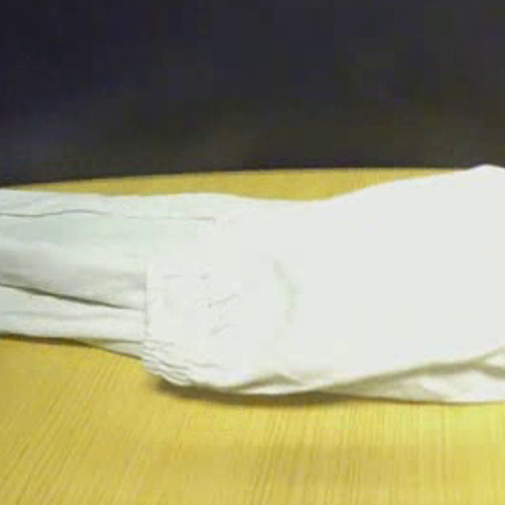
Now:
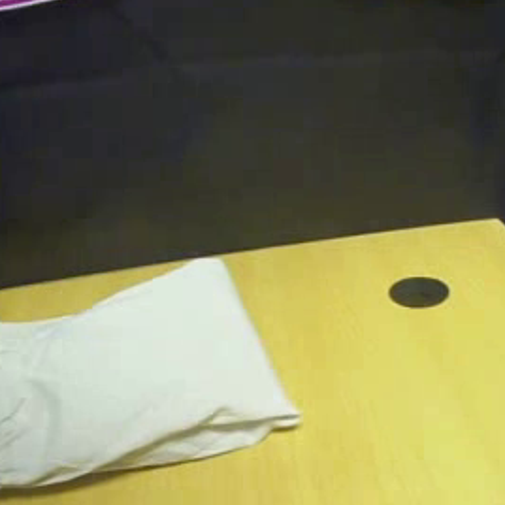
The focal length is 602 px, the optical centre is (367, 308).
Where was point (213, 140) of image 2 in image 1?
out of view
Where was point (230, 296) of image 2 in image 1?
out of view
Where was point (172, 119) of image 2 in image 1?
[466, 7]
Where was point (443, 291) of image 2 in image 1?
out of view
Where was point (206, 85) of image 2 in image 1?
out of view
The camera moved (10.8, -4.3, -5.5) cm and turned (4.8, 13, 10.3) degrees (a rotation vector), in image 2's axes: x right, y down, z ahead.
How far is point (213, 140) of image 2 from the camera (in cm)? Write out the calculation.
Same point in image 1: out of view, so can't triangulate
Depth by eye ≈ 51.5 cm
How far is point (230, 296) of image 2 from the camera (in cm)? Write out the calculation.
Same point in image 1: out of view, so can't triangulate
Depth by eye ≈ 46.1 cm
